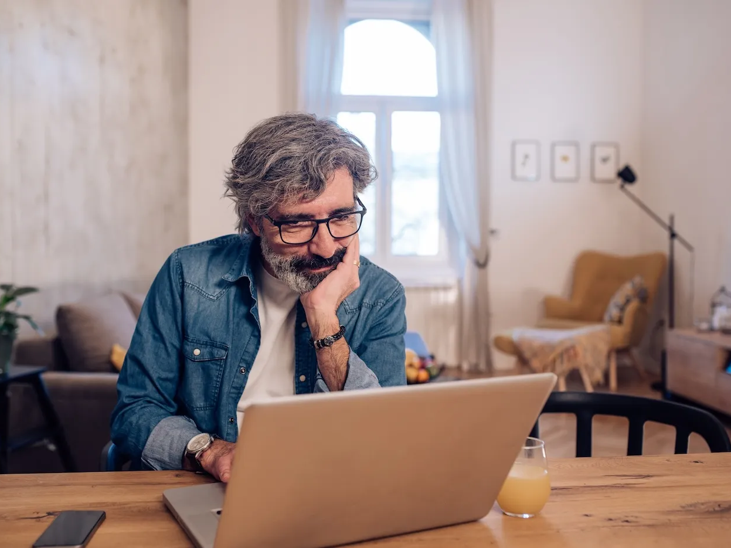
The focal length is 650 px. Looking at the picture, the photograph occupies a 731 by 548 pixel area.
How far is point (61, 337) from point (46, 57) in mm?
1353

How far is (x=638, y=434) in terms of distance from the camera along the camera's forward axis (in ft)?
4.14

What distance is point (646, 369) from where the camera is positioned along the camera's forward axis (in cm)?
537

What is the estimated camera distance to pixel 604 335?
4.09m

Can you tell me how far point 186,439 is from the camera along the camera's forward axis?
3.47 feet

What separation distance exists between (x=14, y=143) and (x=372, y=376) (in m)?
2.32

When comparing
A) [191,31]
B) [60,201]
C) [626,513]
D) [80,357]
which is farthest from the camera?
[191,31]

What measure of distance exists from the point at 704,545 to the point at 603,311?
15.2ft

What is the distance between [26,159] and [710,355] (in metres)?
3.67

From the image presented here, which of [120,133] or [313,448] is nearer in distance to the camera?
[313,448]

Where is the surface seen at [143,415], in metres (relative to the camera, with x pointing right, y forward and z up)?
(-0.39, 1.14, -0.25)

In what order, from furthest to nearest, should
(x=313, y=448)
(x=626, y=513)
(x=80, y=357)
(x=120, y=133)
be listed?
(x=120, y=133) → (x=80, y=357) → (x=626, y=513) → (x=313, y=448)

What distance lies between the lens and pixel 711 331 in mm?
4038

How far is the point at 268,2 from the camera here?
17.4ft

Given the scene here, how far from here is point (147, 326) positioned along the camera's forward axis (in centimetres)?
122

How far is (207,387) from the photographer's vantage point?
48.3 inches

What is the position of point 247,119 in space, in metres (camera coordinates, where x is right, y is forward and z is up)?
(-0.97, 5.33, 1.26)

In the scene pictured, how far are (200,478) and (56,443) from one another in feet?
5.41

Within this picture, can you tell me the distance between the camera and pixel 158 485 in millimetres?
907

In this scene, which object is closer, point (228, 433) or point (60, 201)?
point (228, 433)

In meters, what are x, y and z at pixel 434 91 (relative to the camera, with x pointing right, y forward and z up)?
(0.59, 5.62, 1.57)

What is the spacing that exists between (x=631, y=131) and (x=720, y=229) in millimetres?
1460

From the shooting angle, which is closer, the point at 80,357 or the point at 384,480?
the point at 384,480
